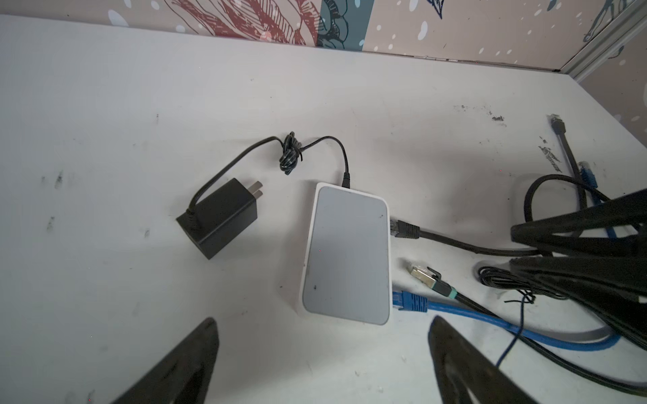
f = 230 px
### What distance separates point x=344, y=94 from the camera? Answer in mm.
315 millimetres

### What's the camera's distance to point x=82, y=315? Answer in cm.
14.5 centimetres

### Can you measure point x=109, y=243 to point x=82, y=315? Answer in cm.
4.5 centimetres

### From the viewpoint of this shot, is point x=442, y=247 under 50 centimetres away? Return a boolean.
True

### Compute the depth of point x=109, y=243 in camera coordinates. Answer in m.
0.167 metres

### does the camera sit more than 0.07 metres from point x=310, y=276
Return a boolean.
True

